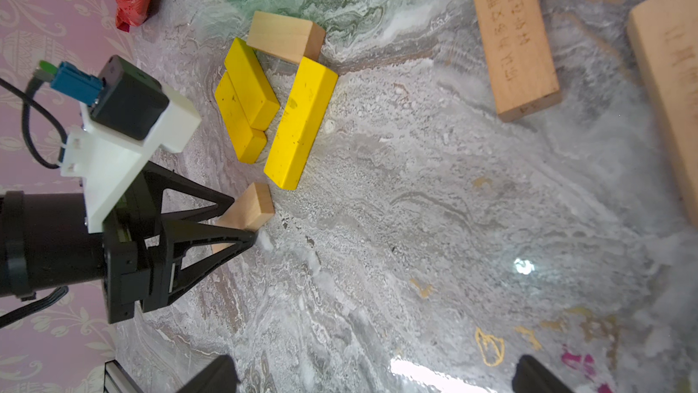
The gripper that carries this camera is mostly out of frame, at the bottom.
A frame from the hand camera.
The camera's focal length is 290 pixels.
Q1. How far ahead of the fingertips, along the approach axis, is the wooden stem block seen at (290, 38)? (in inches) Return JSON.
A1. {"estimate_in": 7.7}

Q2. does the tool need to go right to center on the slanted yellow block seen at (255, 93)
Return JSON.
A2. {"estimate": false}

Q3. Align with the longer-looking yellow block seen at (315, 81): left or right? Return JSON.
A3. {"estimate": "left"}

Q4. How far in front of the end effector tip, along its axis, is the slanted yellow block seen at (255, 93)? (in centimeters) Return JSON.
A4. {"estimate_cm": 20.4}

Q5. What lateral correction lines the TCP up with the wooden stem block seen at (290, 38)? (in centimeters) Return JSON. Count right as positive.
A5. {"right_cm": -6.6}

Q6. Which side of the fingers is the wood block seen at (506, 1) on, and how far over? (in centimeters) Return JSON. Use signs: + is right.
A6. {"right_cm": 5.9}

